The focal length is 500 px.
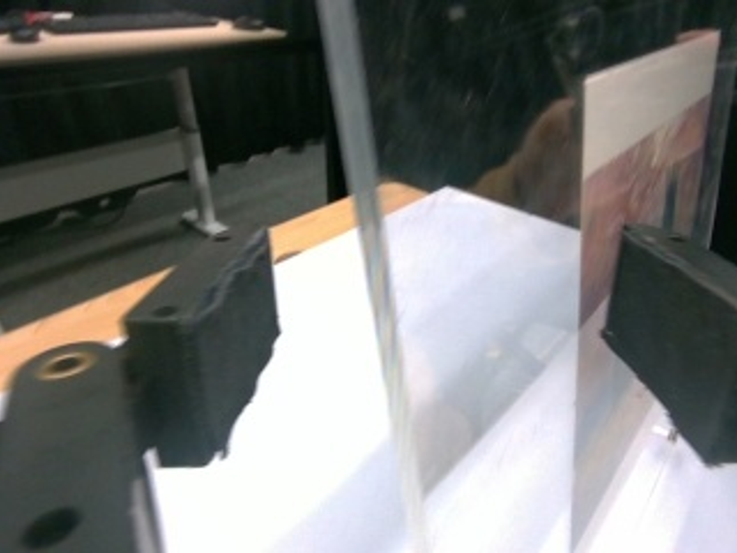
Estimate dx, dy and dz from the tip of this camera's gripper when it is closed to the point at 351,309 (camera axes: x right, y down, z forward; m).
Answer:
(-0.029, 0.034, 0.339)

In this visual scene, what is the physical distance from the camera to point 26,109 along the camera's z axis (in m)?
1.60

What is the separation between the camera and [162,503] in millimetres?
287

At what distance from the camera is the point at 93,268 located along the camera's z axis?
5.895 ft

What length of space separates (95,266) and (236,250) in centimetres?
195.0

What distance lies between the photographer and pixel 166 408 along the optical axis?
0.257 feet

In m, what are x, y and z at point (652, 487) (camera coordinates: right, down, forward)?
(0.173, 0.128, 0.287)

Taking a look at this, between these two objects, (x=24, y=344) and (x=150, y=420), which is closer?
(x=150, y=420)

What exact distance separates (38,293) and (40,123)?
20.95 inches

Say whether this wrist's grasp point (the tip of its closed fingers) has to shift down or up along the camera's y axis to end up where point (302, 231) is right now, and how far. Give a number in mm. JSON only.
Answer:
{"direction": "up", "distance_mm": 49}

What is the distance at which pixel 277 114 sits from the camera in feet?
8.68

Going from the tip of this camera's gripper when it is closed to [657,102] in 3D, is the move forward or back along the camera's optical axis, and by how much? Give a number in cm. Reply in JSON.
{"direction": "forward", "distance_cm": 2.7}

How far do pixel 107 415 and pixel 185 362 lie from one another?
1.3 centimetres

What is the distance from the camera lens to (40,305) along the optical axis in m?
1.61

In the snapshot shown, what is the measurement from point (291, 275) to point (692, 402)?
17.05 inches

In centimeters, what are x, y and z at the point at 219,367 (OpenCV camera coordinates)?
(-2.4, 1.5, 8.2)

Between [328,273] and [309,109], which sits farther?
[309,109]

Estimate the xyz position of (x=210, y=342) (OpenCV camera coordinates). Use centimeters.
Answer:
(-2.4, 1.0, 7.9)

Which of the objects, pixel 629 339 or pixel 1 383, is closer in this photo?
pixel 629 339

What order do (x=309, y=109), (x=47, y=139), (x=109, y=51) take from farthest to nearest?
1. (x=309, y=109)
2. (x=47, y=139)
3. (x=109, y=51)

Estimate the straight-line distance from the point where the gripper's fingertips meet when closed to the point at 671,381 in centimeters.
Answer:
5.1

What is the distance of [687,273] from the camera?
79mm

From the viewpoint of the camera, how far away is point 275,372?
37.8cm

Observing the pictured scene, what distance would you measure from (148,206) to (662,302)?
238.9 cm

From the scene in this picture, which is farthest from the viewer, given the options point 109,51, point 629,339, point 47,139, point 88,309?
point 47,139

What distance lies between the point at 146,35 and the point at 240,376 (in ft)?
4.65

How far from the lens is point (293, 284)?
0.48 meters
